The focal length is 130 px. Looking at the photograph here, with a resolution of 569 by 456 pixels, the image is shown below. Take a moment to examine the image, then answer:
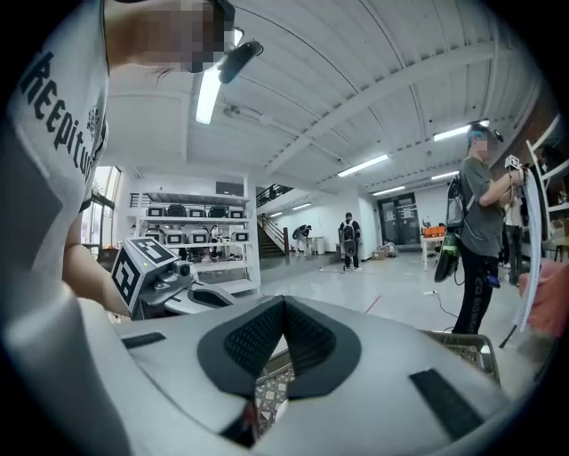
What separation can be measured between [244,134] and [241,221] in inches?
61.99

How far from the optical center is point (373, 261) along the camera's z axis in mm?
3801

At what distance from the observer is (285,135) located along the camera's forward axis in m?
2.160

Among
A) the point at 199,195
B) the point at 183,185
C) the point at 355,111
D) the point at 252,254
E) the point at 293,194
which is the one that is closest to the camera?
the point at 355,111

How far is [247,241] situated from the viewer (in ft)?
8.052

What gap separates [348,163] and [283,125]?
1.986 m

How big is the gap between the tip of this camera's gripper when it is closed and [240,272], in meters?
3.443

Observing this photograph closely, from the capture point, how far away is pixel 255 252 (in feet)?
9.343

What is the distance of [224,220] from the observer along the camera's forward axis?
7.277 feet

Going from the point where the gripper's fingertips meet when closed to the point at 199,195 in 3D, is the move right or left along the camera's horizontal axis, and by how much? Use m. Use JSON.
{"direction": "left", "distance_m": 1.449}

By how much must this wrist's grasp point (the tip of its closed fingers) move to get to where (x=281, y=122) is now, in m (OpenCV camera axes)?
(-0.043, -1.713, 1.729)

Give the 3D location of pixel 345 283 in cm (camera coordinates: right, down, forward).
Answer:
(124.4, 118.6, 246.2)

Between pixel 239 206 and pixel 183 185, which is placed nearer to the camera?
pixel 239 206

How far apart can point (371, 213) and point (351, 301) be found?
13.505ft

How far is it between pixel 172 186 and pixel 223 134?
19.247 ft

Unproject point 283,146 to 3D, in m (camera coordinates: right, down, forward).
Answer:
(-0.026, -1.593, 2.459)

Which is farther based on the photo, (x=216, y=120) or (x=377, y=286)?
(x=377, y=286)

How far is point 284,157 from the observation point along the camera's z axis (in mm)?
2630

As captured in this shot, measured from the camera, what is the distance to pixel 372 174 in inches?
141.55

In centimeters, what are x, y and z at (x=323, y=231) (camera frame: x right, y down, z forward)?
(152.4, 21.7, 513.0)

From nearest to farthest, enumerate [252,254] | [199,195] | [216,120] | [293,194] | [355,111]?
[355,111] → [216,120] → [199,195] → [252,254] → [293,194]

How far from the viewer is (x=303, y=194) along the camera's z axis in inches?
189.31

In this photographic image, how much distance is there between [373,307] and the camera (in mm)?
1440

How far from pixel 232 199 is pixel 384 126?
10.421ft

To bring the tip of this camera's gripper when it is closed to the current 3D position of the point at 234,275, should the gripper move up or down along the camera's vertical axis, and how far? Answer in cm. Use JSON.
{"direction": "down", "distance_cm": 119.0}

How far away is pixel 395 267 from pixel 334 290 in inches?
81.62
